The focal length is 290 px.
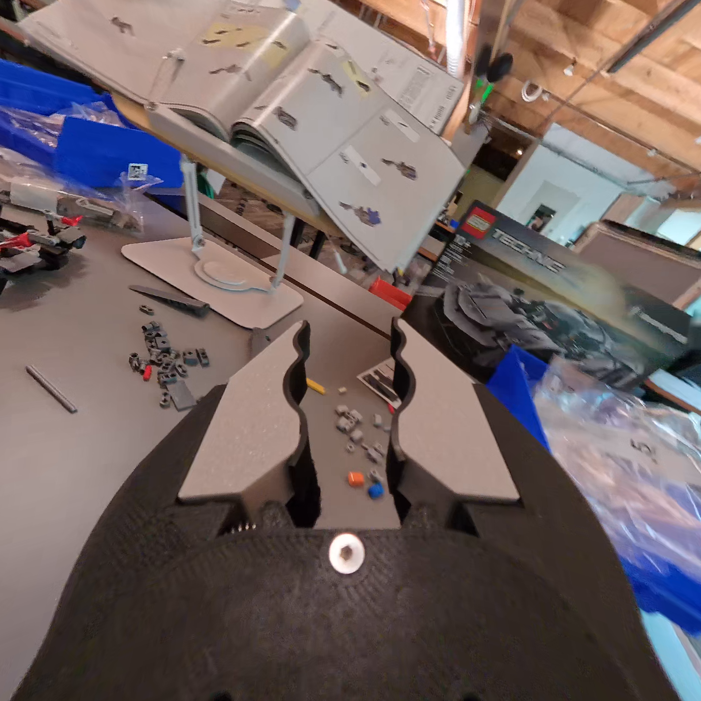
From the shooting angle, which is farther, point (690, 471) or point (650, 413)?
point (650, 413)

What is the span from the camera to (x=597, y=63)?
3.873 m

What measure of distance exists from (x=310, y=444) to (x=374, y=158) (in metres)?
0.342

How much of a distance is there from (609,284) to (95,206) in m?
0.752

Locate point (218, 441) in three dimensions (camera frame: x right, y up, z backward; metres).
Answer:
(-0.033, -0.023, -0.073)

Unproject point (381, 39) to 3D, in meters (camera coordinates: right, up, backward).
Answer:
(0.042, 0.428, -0.405)

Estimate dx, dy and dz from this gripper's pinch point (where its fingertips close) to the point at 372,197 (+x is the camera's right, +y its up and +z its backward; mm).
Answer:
(26, 168, -199)

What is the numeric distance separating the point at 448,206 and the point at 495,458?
4873 millimetres

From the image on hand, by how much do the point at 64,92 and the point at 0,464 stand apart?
0.751m

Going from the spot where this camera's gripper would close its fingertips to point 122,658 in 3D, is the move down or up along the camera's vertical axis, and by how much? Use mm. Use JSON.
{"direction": "down", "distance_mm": 55}

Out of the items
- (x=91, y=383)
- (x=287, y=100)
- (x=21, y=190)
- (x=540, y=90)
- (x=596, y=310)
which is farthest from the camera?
(x=540, y=90)

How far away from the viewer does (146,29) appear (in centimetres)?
34.7

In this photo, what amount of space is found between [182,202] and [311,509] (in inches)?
25.94

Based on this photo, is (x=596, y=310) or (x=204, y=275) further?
(x=596, y=310)

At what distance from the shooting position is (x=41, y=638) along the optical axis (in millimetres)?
140

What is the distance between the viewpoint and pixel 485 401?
86 mm

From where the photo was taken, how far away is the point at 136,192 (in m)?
0.487

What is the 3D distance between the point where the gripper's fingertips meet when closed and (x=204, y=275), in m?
0.359

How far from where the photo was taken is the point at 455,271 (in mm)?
534

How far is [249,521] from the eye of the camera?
66 mm

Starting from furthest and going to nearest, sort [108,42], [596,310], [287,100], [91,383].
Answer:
[596,310], [108,42], [287,100], [91,383]

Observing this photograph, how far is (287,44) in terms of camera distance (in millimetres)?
350

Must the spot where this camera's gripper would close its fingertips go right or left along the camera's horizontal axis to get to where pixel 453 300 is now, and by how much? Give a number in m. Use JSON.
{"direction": "right", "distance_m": 0.192}

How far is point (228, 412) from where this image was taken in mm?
81

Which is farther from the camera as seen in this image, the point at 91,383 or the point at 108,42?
the point at 108,42

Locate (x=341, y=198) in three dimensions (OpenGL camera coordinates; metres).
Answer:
(-0.011, 0.172, -0.333)

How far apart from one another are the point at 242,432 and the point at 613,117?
7.086 metres
